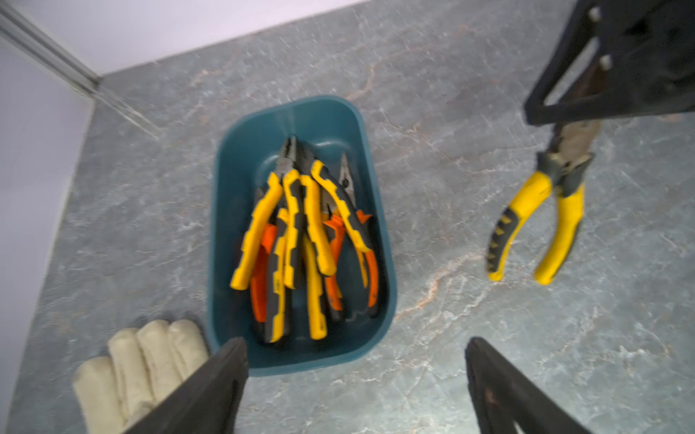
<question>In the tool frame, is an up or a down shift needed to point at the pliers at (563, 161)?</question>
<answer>up</answer>
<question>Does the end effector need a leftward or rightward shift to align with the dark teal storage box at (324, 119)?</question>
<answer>left</answer>
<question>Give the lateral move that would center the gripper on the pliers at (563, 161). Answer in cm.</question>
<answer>right 12.4 centimeters</answer>
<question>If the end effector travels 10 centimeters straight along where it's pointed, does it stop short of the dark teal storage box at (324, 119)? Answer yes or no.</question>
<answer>yes</answer>
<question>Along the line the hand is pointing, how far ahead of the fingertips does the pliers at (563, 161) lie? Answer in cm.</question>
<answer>roughly 7.8 centimeters</answer>
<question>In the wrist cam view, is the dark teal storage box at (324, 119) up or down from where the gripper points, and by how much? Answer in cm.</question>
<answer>up 5.0 centimeters</answer>
